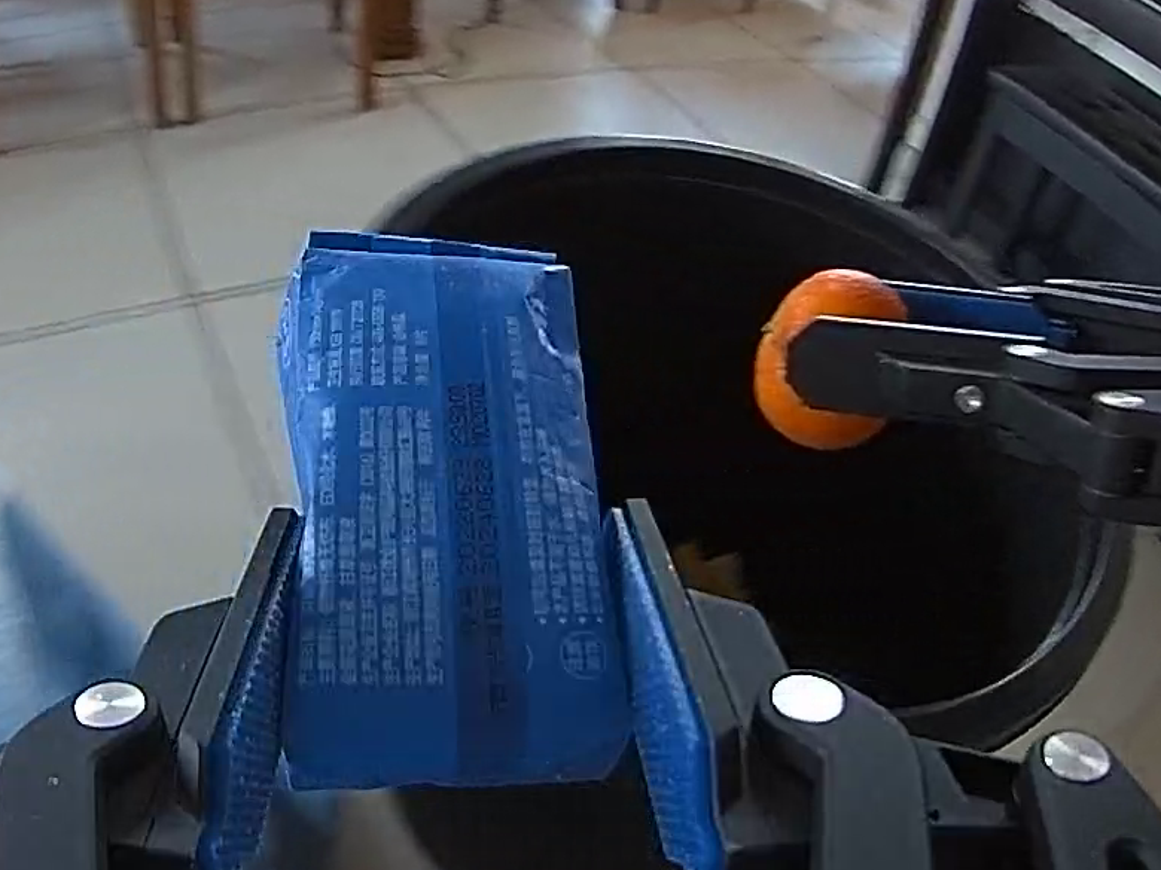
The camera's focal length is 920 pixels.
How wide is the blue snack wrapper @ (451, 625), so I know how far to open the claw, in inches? 1.6 in
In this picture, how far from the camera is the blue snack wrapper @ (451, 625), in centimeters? 11.0 cm
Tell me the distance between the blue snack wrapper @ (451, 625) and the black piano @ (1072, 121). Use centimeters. 156.4 cm
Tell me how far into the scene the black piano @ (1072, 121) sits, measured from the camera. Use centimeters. 124.9 cm
